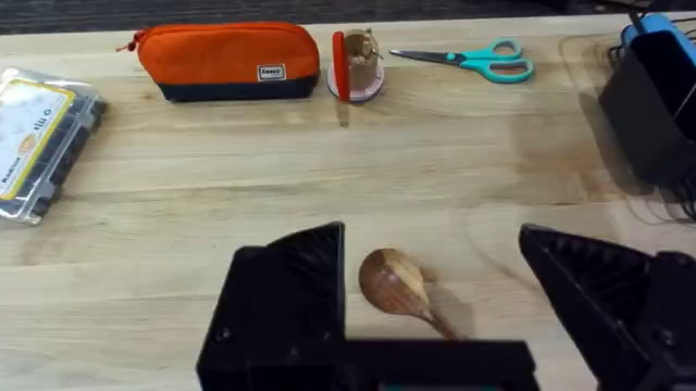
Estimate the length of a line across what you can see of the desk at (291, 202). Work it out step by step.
Physical size ~ 77.5 cm
Edges: (59, 202), (660, 202)
Apparent size = 660 - 59 = 601 px
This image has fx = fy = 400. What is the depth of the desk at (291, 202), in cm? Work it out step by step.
Depth = focal length * physical size / apparent size = 400 * 77.5 / 601 = 51.6 cm
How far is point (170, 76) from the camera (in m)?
0.522
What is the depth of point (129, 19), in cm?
174.9
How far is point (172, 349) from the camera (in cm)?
44.5
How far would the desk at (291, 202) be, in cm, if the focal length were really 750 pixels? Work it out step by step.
Depth = focal length * physical size / apparent size = 750 * 77.5 / 601 = 96.7 cm
